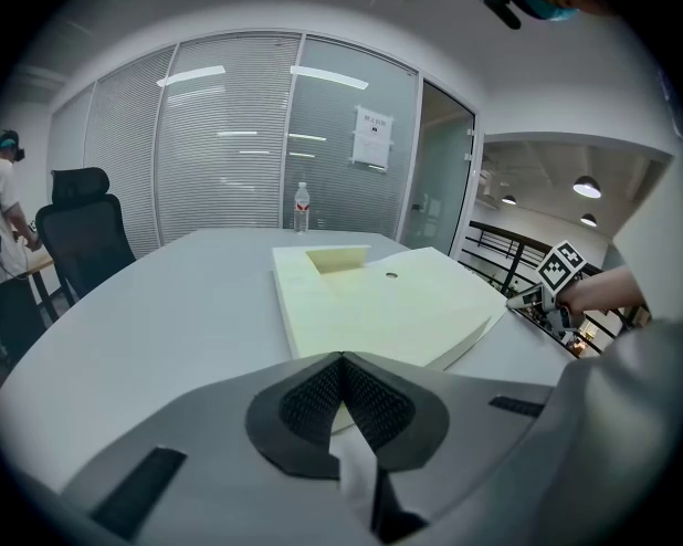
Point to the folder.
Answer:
[378, 310]

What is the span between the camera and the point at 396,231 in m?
1.584

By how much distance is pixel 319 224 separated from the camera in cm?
135.0

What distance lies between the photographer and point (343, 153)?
1.139m

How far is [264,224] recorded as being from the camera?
121.2cm

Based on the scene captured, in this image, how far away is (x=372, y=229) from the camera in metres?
1.503

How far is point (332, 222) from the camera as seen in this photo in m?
1.371

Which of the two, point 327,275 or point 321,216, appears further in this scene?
point 321,216

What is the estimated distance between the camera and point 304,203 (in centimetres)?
68.2

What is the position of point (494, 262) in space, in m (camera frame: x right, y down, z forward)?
(2.069, -0.141, 1.782)

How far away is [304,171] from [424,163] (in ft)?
4.029

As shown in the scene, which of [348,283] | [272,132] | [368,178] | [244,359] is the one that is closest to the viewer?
[244,359]

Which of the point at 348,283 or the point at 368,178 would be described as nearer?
the point at 348,283

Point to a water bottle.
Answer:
[301, 208]

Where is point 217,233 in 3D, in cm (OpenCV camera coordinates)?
(-54.5, -17.2, 62.5)

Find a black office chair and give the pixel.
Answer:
(88, 227)

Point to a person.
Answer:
[3, 208]

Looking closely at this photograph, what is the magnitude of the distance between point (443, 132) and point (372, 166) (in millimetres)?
1081

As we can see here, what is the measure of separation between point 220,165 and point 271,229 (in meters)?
0.789

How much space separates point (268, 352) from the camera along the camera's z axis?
171 millimetres

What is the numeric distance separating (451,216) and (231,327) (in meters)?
2.275
